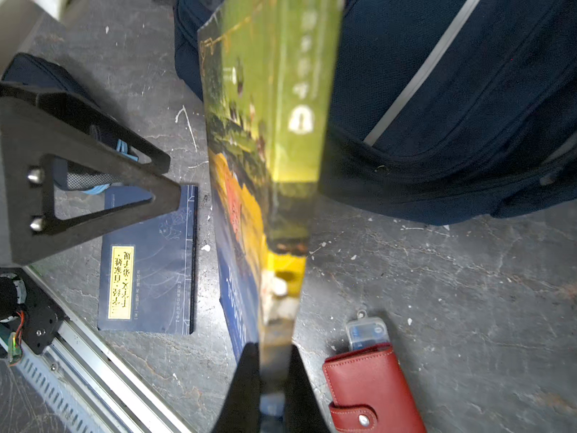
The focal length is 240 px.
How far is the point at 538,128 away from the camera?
21.5cm

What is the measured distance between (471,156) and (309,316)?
0.722 ft

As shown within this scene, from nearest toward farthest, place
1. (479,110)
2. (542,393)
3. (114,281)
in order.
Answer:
(479,110) < (542,393) < (114,281)

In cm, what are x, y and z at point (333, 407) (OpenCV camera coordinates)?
(4.7, 18.8, 25.9)

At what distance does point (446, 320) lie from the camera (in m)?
0.269

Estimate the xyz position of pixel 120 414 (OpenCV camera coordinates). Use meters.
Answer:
(-0.232, 0.255, 0.320)

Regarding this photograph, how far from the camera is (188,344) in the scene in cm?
31.3

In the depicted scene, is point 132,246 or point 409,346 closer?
point 409,346

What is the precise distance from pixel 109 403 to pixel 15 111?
396 millimetres

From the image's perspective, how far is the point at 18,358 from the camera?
346 millimetres

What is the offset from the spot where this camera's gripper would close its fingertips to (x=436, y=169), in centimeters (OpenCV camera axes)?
(13.7, -9.0, 13.0)

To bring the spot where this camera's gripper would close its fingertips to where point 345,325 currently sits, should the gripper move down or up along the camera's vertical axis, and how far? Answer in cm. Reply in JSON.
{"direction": "down", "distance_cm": 6.7}

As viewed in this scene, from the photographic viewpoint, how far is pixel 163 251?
1.021 feet

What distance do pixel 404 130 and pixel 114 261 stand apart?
377 millimetres

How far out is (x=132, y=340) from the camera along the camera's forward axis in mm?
327

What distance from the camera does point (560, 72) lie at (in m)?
0.194

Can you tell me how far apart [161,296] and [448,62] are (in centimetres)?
38.4

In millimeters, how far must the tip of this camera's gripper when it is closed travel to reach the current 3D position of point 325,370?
202

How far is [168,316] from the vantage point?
1.013 ft

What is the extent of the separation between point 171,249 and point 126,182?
0.206m

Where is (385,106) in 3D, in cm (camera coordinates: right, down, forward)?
(8.9, -9.4, 22.9)

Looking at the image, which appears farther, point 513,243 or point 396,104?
point 513,243

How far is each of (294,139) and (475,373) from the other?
0.333m

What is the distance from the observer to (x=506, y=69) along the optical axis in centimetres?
20.1

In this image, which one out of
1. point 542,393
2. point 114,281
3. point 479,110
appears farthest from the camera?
point 114,281

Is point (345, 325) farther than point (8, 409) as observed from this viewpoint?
No

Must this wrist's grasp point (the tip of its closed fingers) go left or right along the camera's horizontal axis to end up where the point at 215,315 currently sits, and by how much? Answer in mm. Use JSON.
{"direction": "left", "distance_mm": 91}
